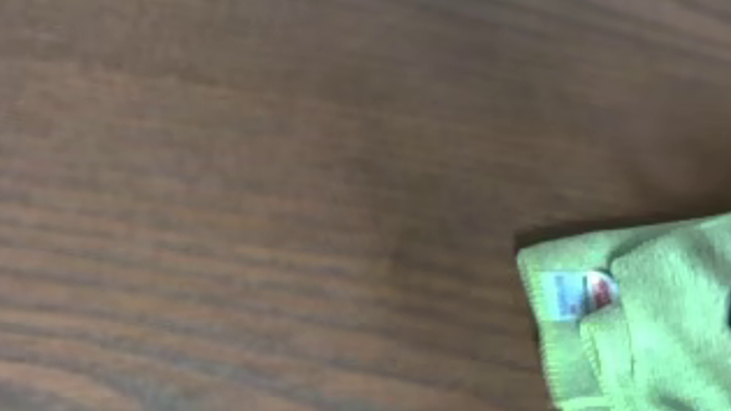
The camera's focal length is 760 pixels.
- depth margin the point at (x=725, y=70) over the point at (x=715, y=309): 75 mm
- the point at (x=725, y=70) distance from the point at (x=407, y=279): 204 mm
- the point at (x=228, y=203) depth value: 333 mm
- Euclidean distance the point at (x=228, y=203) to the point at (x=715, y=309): 211 mm
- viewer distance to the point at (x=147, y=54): 350 mm
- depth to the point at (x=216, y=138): 341 mm
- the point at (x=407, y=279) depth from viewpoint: 328 mm
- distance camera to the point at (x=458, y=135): 350 mm
